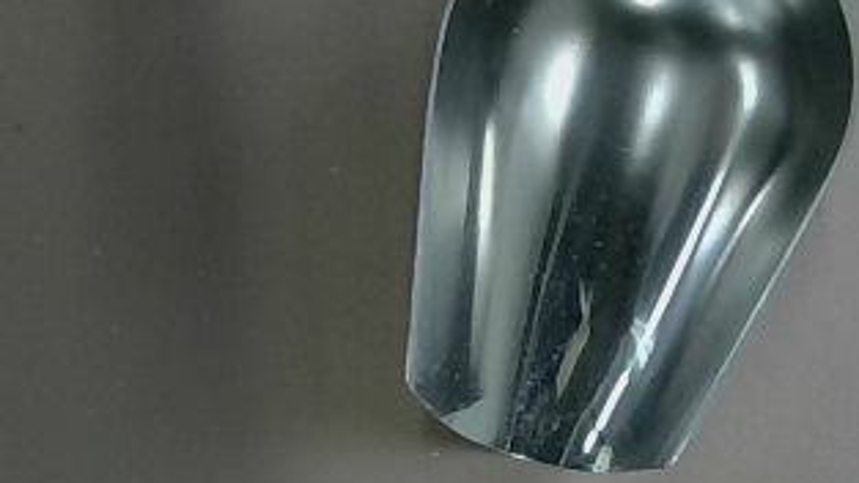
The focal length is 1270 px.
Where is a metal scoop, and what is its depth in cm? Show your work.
Location: (643, 83)
Edges: (442, 40), (849, 100)
Apparent size = sqrt((849 - 442)^2 + (100 - 40)^2) = 411 px
Real size ≈ 9.4 cm
Depth = focal length * real size / apparent size = 1270 * 9.4 / 411 = 29.0 cm
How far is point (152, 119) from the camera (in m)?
0.32
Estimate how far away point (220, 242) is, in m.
0.32
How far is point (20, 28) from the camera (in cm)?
31.6
